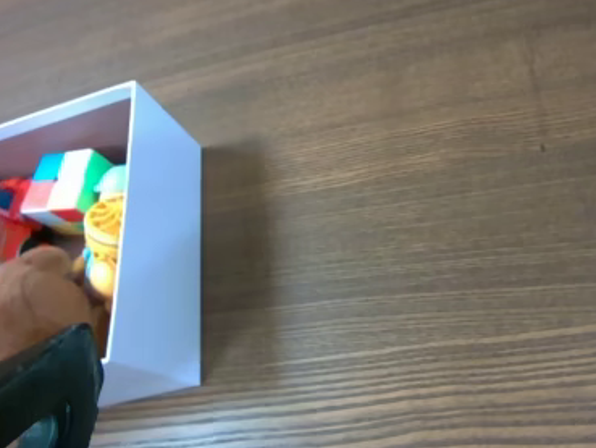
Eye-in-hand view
What's the along-axis gap between the gripper tips and the brown plush toy at pixel (21,303) (metres)? roughly 0.172 metres
In which direction and by how much should the end effector translate sideways to align with the brown plush toy at pixel (21,303) (metres)? left: 0.204 metres
